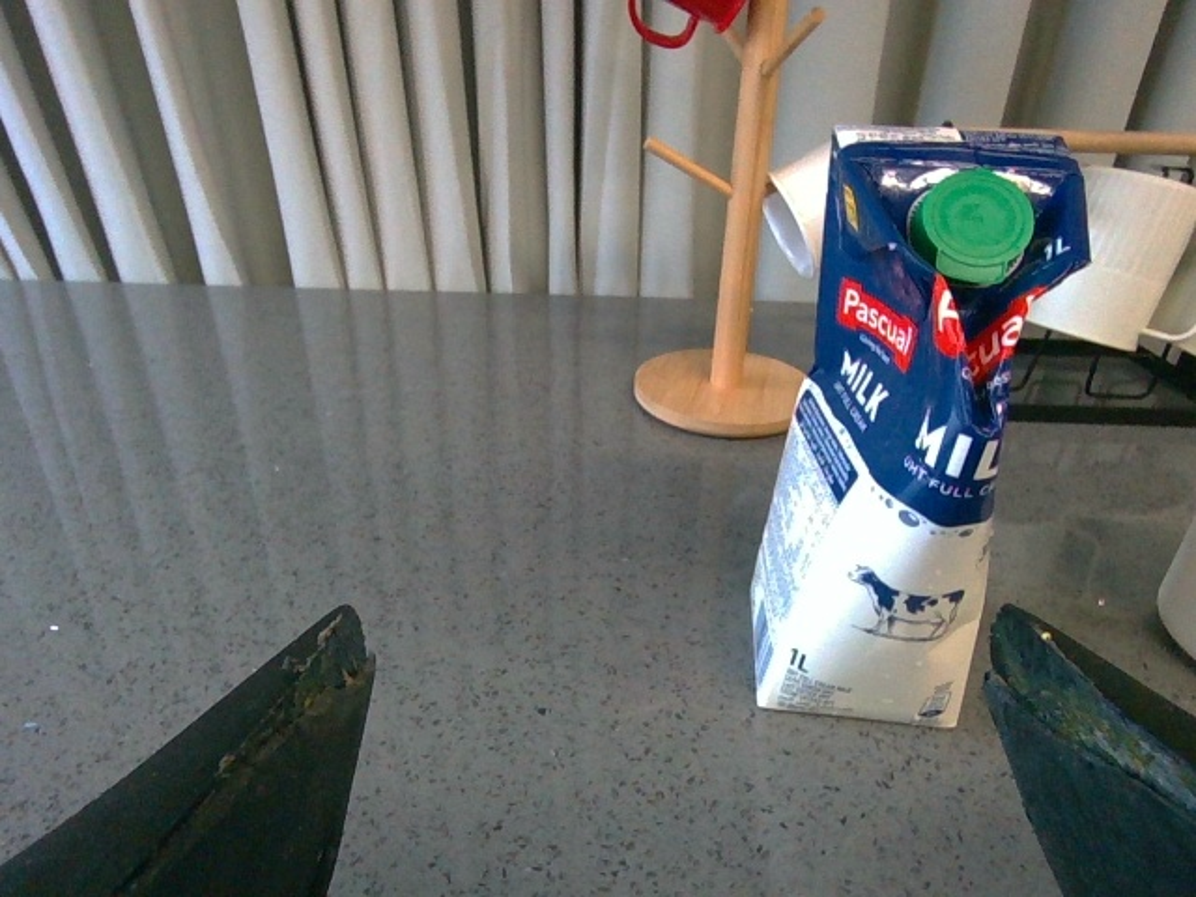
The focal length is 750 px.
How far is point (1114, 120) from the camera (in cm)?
62.8
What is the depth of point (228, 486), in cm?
41.1
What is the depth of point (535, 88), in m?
0.64
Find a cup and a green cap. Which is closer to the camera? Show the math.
Cup: at (1140, 213), depth ≈ 42.8 cm
Green cap: at (974, 219), depth ≈ 20.0 cm
Compare the depths: 20.0 < 42.8
Answer: green cap
